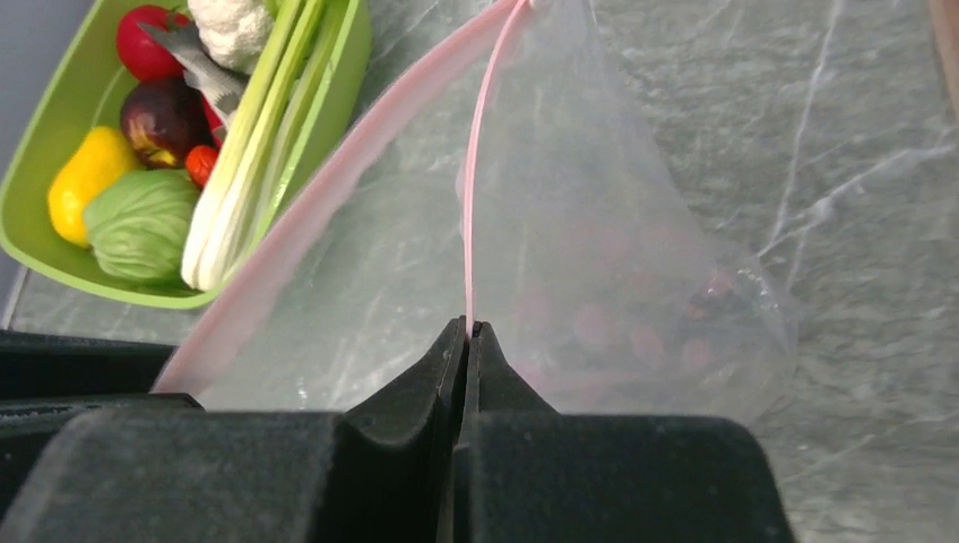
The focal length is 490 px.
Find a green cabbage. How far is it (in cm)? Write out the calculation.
Pixel: (141, 221)
Edges: (131, 282), (145, 170)
Size in pixels = √((145 - 131)² + (282 - 170)²) = 113 px
Actual size ≈ 9.6 cm
Distance from the camera = focal length × actual size / size in pixels = 490 × 9.6 / 113 = 41.6 cm
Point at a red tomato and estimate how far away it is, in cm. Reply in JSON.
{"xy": [145, 40], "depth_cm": 45.4}
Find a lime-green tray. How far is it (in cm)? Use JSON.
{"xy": [339, 79], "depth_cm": 41.6}
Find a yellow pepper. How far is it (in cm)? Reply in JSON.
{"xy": [85, 170], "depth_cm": 44.8}
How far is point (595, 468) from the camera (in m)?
0.031
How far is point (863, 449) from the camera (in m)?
0.334
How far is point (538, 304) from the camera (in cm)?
37.0
